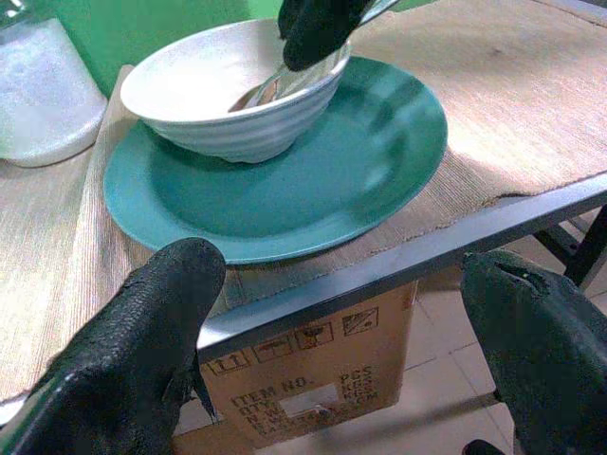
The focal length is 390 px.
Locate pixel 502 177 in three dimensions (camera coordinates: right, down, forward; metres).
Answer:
(0.120, -0.030, 0.240)

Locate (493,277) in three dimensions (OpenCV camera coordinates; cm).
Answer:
(4.1, 1.1, 8.6)

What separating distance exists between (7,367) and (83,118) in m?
0.230

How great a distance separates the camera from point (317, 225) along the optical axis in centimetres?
22.3

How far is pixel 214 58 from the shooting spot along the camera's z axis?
29.5 centimetres

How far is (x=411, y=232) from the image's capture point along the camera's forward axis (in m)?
0.221

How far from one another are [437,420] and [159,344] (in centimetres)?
86.4

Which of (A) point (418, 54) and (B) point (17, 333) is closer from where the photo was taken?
(B) point (17, 333)

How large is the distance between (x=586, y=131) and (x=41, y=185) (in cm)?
41.8

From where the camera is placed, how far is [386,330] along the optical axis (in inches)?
21.35

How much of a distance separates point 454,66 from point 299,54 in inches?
8.19

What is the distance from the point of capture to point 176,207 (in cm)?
24.5

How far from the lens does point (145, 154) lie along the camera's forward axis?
0.898 feet

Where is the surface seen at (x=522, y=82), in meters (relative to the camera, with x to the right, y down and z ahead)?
(0.172, -0.116, 0.310)

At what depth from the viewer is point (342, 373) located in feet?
2.000

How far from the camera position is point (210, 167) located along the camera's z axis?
27.6 centimetres

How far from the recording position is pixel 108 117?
1.167ft

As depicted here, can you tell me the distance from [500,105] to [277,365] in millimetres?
404

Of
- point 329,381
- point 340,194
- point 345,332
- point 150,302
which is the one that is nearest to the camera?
point 150,302

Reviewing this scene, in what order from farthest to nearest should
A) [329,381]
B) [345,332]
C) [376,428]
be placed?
[376,428]
[329,381]
[345,332]

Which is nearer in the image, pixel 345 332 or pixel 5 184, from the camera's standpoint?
pixel 5 184

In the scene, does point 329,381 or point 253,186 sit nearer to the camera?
point 253,186

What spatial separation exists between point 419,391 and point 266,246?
0.750m
